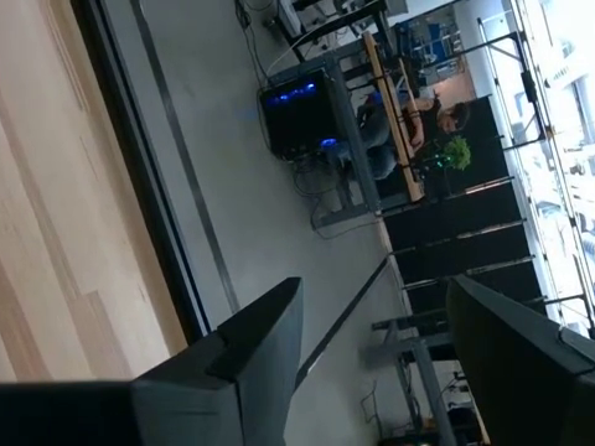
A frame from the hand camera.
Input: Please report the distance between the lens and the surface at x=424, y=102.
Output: roughly 3.18 metres
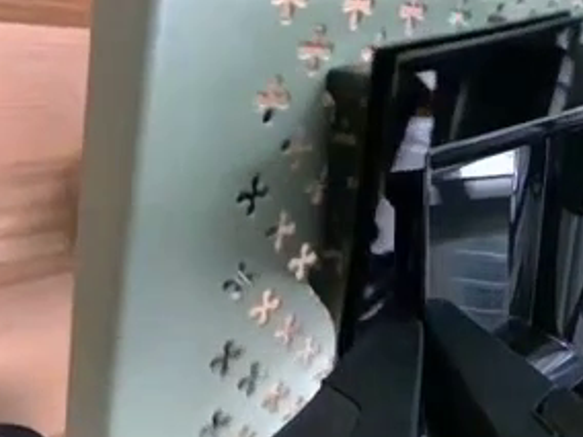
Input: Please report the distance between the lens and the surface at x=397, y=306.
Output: roughly 0.10 metres
